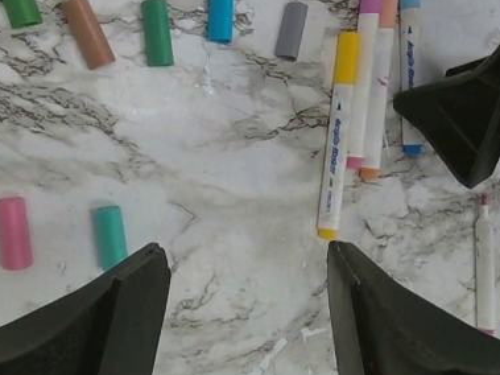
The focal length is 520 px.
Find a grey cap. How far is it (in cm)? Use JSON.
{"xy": [288, 44], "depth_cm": 28.1}
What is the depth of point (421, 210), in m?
0.361
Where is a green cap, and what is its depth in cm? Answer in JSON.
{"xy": [156, 17], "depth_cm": 24.1}
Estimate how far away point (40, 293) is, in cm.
23.6
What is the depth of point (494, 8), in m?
0.377
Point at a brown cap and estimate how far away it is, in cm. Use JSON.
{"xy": [83, 23], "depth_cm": 22.4}
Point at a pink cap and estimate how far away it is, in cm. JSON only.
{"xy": [9, 209], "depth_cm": 22.0}
